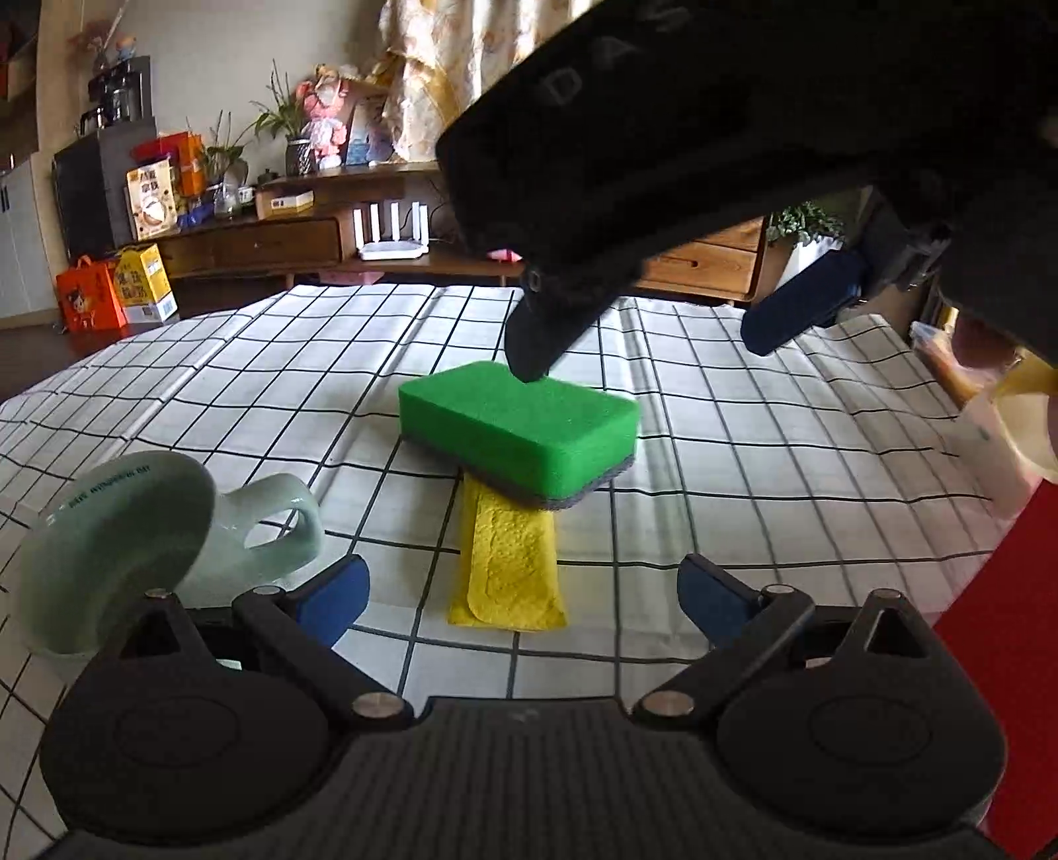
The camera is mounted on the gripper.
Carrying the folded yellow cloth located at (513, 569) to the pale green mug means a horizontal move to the left in the frame.
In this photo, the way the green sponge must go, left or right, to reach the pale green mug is left.
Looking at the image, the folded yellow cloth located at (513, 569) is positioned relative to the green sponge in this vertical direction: down.
